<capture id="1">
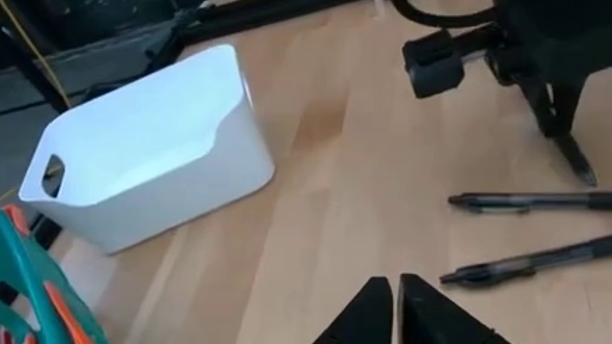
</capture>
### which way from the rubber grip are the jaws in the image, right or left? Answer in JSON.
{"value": "left"}

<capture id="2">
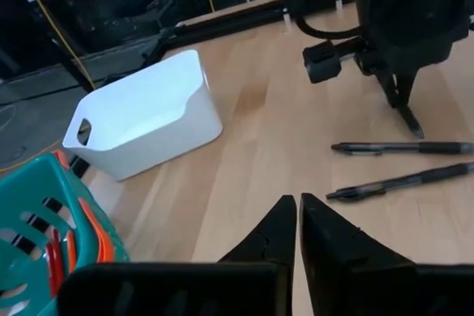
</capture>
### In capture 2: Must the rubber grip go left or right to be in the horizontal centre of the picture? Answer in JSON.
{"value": "left"}

